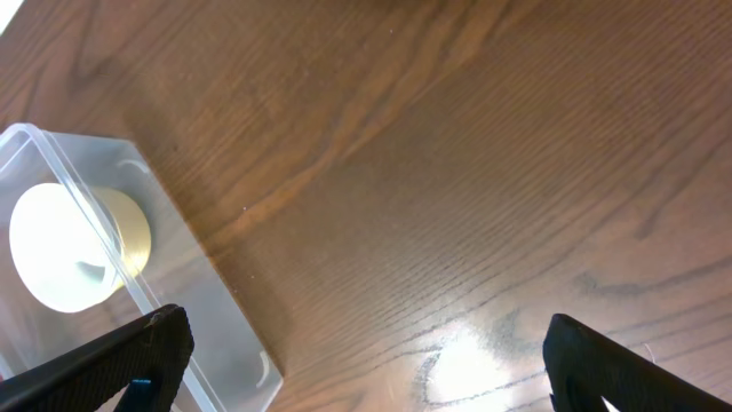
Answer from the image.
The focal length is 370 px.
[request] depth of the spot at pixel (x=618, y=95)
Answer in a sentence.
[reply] The spot at pixel (x=618, y=95) lies at roughly 25.6 cm from the camera.
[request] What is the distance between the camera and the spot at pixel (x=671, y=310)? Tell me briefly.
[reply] The depth of the spot at pixel (x=671, y=310) is 26.7 cm.
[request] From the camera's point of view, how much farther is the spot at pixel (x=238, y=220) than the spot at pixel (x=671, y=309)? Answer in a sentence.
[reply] Seen from the camera, the spot at pixel (x=238, y=220) lies further off than the spot at pixel (x=671, y=309) by about 8.8 cm.
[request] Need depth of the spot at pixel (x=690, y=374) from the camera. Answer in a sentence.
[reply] The spot at pixel (x=690, y=374) appears at a camera distance of 27.0 cm.
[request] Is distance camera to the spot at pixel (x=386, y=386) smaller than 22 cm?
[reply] no
